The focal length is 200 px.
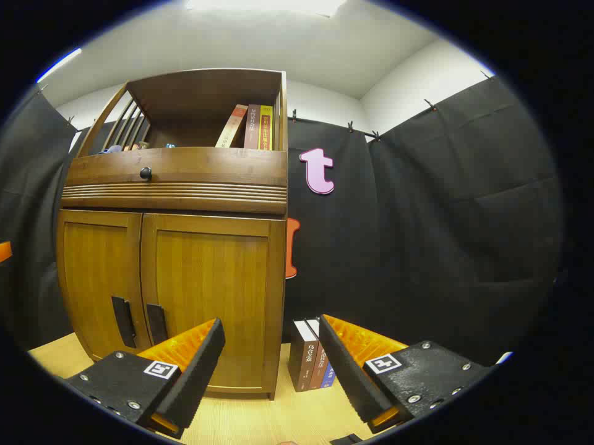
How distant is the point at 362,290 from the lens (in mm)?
1019

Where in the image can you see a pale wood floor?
(249, 419)

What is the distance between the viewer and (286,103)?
0.484m

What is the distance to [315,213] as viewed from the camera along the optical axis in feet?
3.417

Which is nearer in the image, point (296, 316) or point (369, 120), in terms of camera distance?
point (296, 316)

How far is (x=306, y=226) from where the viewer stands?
1.017m

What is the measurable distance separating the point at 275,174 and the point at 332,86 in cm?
267.6

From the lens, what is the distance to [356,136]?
49.04 inches

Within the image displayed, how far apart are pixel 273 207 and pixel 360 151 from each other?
3.587ft

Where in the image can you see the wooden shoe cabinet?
(175, 247)

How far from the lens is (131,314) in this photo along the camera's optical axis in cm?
26.1

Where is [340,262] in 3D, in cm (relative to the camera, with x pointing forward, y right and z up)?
(102.3, 23.5, -23.8)

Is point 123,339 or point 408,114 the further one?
point 408,114

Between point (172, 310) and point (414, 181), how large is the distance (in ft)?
3.907

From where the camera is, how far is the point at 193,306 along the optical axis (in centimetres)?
31.0

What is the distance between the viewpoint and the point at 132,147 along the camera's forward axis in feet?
1.941

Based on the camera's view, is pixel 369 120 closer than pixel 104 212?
No

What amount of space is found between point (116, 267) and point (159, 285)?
0.363ft

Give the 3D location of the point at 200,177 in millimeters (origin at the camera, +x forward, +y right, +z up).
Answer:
(350, -189, 105)
